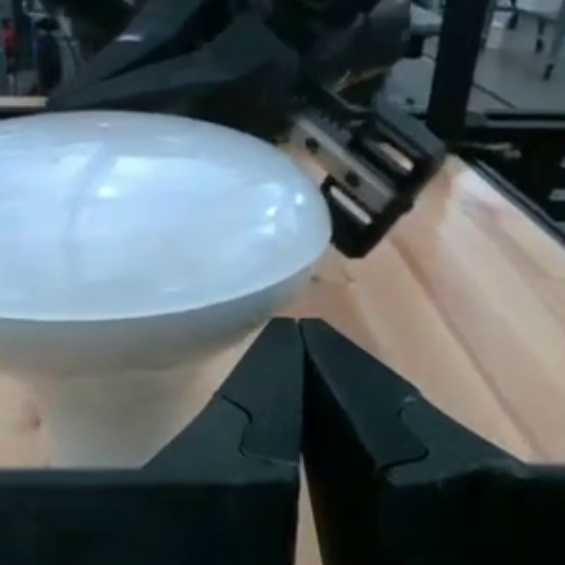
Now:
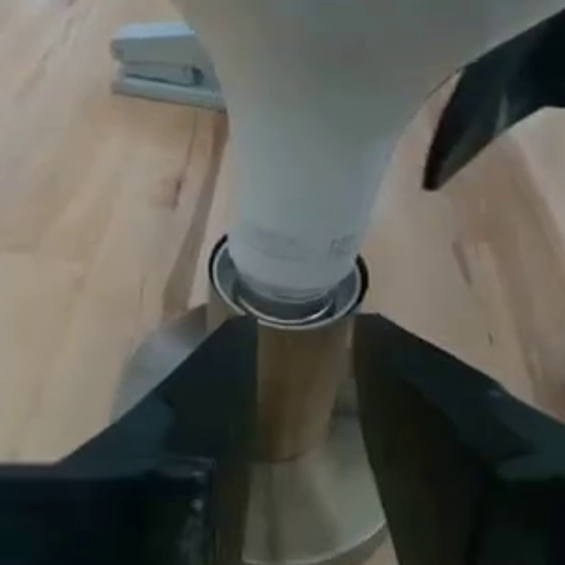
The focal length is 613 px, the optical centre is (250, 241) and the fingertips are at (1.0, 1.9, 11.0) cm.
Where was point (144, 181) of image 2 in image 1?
[5, 407]
